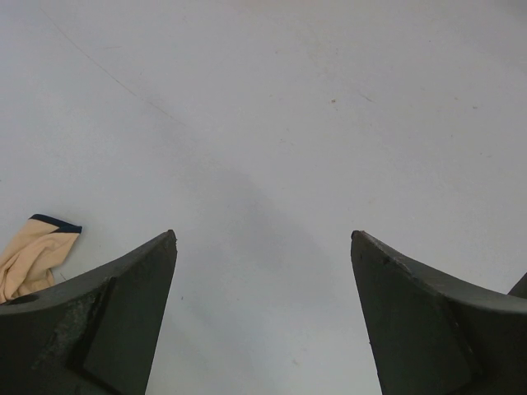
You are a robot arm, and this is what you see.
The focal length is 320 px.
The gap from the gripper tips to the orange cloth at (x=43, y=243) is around 10.4 in.
